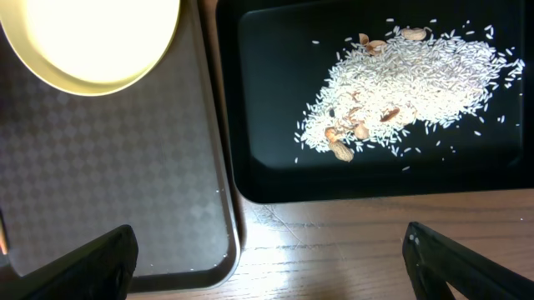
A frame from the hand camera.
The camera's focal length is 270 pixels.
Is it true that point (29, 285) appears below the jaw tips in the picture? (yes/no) Yes.
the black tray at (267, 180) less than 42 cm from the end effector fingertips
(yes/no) yes
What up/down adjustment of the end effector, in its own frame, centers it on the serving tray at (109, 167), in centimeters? You'd move 7 cm down.
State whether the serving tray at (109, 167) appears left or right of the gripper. I'd say left.
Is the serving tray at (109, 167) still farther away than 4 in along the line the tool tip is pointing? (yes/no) yes
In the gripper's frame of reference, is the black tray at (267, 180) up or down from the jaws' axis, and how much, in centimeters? It's 7 cm down.
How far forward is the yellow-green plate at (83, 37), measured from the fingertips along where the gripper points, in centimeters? 22 cm or so.
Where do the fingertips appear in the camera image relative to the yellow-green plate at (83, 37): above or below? In the camera image, the fingertips are below the yellow-green plate at (83, 37).
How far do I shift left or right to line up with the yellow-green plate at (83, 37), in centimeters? It's 19 cm left.
